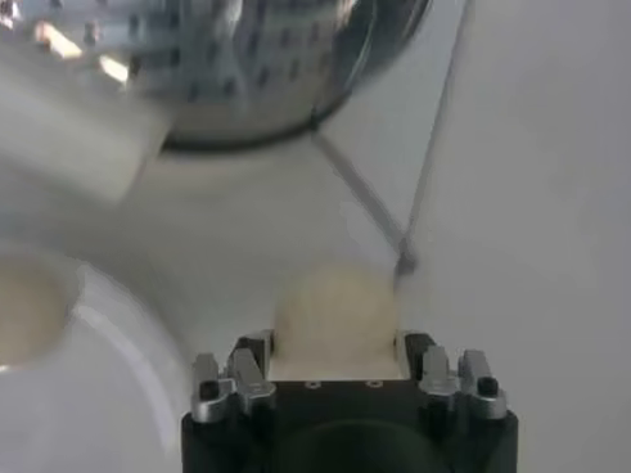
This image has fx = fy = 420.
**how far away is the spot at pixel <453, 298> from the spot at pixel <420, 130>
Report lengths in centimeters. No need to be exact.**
Close to 19 centimeters.

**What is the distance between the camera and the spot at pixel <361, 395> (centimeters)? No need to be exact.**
It's 15 centimeters away.

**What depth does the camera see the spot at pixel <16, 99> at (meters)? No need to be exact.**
Estimated at 0.22 meters.

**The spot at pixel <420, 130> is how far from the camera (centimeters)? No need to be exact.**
The depth is 48 centimeters.

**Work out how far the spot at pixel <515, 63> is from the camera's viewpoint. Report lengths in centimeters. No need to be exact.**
50 centimeters, roughly.

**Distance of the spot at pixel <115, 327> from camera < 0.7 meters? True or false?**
true

